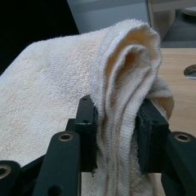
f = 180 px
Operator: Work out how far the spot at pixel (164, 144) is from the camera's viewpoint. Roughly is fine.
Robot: 0.07 m
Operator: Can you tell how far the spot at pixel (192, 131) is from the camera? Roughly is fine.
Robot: 0.26 m
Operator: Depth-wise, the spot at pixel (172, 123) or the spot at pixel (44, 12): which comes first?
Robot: the spot at pixel (172, 123)
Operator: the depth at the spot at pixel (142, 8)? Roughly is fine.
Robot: 1.31 m
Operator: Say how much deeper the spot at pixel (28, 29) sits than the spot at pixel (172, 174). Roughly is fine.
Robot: 1.26 m
